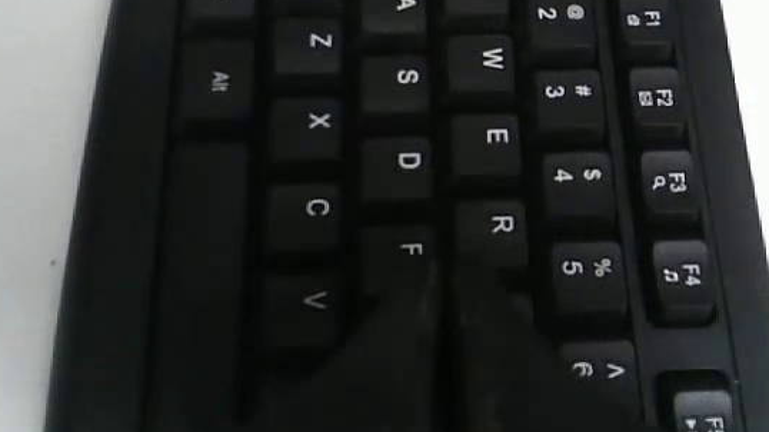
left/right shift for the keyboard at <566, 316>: right 0.9 in
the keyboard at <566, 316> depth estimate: 5.4 in
